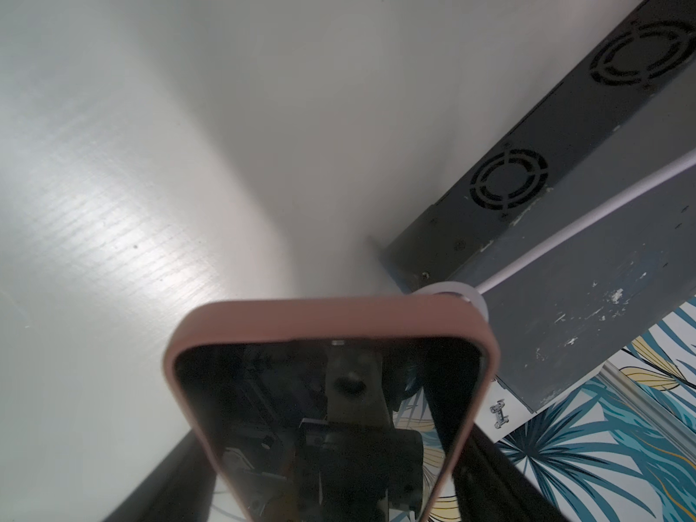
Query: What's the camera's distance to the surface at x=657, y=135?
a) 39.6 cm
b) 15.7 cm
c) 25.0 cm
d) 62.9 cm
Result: b
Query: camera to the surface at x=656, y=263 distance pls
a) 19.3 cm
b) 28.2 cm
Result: b
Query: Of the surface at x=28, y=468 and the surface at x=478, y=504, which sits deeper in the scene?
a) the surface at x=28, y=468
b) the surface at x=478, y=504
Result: a
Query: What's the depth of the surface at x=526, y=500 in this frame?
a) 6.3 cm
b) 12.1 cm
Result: a
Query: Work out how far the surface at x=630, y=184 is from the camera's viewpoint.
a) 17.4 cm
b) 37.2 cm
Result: a
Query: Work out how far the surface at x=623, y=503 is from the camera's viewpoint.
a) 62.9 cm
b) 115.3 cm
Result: a
